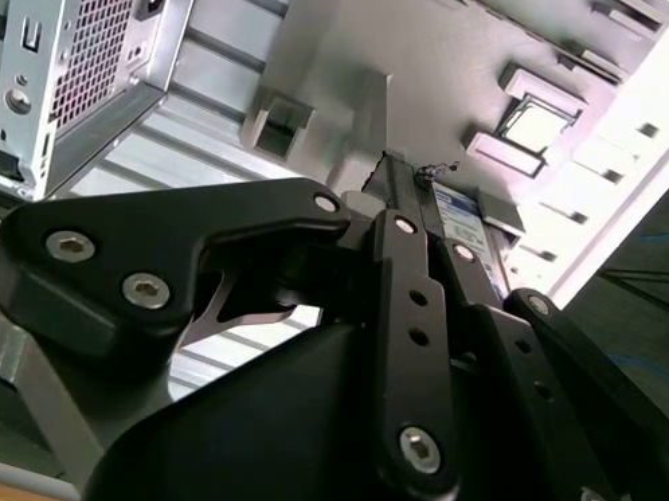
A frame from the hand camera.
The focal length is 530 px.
Which object lies further away from the lens, the spot at pixel (x=422, y=327) or the spot at pixel (x=644, y=309)?

The spot at pixel (x=644, y=309).

what is distance between the spot at pixel (x=422, y=327) and the spot at pixel (x=324, y=77)

Approximately 28.7 centimetres.

If you stretched a string from the spot at pixel (x=94, y=386) straight to the spot at pixel (x=496, y=125), how long would it be?

Approximately 32.9 centimetres.

What's the z-distance of the spot at pixel (x=324, y=77) from the camera?

Approximately 34.4 centimetres.

At what distance from the camera does the spot at pixel (x=94, y=386) appear?

Approximately 7.3 centimetres.

What's the camera depth reading for the spot at pixel (x=456, y=65)?

Approximately 33.2 centimetres.

What is the depth value of the spot at pixel (x=100, y=441)?

Approximately 6.7 centimetres.

Depth to the spot at pixel (x=496, y=125), please.

Approximately 35.2 centimetres.

